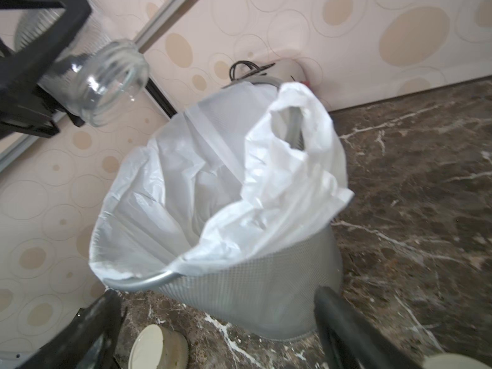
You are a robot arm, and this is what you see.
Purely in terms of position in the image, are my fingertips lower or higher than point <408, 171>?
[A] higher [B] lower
[B] lower
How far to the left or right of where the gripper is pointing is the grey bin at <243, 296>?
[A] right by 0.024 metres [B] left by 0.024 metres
[A] right by 0.024 metres
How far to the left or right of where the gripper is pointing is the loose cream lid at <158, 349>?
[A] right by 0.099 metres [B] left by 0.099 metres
[B] left by 0.099 metres
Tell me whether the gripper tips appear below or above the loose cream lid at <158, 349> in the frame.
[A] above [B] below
[A] above
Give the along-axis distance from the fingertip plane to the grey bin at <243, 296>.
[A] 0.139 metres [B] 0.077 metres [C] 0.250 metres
[B] 0.077 metres
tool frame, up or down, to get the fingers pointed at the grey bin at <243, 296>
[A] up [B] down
[B] down
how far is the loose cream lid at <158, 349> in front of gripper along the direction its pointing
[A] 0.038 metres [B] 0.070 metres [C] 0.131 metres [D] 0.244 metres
[C] 0.131 metres
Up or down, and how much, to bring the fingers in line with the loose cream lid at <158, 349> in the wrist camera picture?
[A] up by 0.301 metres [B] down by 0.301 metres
[B] down by 0.301 metres
